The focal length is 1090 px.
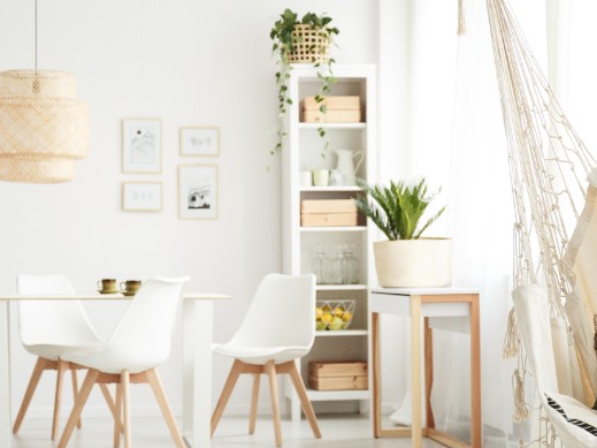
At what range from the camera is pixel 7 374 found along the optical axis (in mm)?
5027

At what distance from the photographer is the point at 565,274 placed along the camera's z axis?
2787 millimetres

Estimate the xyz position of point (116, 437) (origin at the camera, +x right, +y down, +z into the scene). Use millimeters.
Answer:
(-880, 1030, 5238)

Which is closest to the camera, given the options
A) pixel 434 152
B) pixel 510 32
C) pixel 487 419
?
pixel 510 32

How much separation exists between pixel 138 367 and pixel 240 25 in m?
2.52

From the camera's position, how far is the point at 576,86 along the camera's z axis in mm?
4227

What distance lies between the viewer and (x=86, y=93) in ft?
21.2

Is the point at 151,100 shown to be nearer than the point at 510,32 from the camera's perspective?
No

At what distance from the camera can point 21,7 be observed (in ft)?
21.2

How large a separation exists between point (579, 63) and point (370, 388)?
2.35 metres

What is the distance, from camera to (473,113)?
17.3 ft

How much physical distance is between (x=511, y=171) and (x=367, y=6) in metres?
4.17

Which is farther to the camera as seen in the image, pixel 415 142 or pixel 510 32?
pixel 415 142

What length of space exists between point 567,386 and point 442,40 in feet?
12.0

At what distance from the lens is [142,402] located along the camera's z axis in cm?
642

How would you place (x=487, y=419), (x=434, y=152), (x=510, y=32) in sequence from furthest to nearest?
(x=434, y=152) → (x=487, y=419) → (x=510, y=32)

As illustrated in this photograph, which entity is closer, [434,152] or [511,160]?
[511,160]

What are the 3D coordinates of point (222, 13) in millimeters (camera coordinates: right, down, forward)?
(-456, -1261, 6606)

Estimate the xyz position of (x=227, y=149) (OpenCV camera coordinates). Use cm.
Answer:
(-43, -45, 659)

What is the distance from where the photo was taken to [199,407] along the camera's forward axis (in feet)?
16.9

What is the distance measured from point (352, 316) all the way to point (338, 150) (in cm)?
98

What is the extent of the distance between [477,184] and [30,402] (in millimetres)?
2779

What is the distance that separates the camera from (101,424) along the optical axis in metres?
6.06
